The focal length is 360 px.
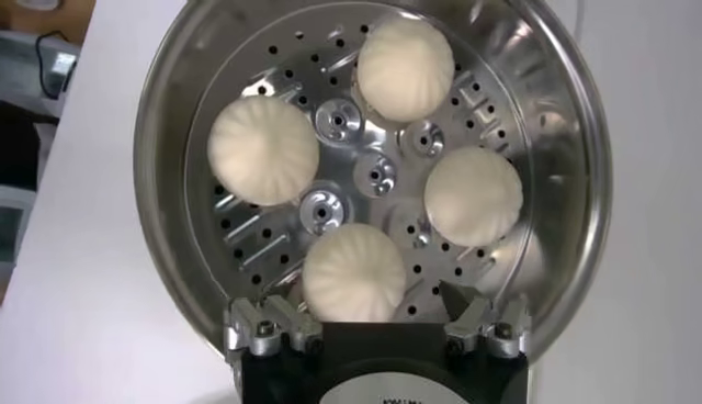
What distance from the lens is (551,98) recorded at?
0.879 ft

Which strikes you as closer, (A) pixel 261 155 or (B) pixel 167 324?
(A) pixel 261 155

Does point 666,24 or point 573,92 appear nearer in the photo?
point 573,92

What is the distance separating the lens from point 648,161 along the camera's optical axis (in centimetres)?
50.8

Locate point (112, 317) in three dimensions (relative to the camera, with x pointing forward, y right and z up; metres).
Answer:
(0.374, -0.255, -0.120)

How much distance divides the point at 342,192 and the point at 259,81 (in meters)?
0.106

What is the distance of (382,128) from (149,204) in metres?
0.176

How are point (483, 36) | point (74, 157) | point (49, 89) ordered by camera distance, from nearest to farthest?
point (483, 36)
point (74, 157)
point (49, 89)

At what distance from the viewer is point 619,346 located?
0.471 meters

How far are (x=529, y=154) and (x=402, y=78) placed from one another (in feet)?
0.437

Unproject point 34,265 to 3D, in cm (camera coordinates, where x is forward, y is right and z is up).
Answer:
(36.6, -33.0, -6.3)

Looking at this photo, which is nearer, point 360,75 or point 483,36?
point 360,75

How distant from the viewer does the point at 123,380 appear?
14.57 inches

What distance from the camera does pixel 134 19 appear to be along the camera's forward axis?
406 mm

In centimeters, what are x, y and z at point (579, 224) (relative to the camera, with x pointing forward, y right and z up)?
(24.1, 15.2, -1.4)

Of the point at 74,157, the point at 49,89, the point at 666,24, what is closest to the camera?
the point at 74,157

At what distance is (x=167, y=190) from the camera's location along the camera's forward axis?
212 mm

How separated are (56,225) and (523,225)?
46.1 centimetres

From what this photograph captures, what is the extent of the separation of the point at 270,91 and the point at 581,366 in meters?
0.497

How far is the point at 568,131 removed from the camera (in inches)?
10.22

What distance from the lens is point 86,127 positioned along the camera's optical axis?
15.21 inches

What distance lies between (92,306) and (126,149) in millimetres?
169

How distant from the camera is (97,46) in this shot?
39.6cm
